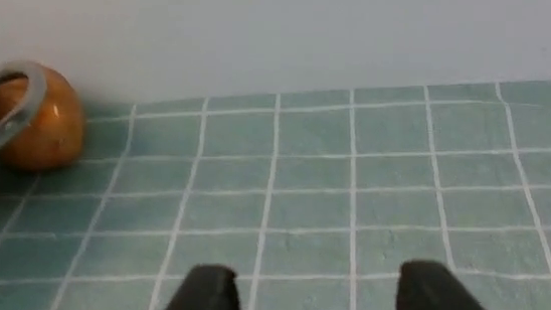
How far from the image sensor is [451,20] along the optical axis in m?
0.570

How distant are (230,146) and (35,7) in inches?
6.34

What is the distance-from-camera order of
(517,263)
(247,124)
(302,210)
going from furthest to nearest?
(247,124), (302,210), (517,263)

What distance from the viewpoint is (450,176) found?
0.508 m

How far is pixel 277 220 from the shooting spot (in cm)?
48.9

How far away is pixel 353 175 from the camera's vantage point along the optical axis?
520 mm

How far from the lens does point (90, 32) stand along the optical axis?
1.963ft

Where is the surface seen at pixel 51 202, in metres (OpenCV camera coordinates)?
(-0.128, 0.027, 0.525)

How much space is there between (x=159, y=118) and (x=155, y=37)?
0.174 ft

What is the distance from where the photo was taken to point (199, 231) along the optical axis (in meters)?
0.486

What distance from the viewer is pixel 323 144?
1.812 ft

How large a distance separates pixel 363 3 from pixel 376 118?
0.073 metres

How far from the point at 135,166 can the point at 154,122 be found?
0.177ft

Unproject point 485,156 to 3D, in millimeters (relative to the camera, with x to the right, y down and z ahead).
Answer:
(120, 1, 520)

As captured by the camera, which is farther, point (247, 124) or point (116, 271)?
point (247, 124)

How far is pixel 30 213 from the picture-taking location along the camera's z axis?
51.5cm

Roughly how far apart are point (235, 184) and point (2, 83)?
144 millimetres

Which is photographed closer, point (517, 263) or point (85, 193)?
point (517, 263)

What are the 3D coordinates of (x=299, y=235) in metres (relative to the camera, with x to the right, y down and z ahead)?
(0.012, 0.041, 0.476)

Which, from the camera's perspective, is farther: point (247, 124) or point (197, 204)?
point (247, 124)

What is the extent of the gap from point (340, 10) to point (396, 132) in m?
0.087

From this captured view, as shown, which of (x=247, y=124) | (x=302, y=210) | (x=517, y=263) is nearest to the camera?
(x=517, y=263)

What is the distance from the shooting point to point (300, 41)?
587mm
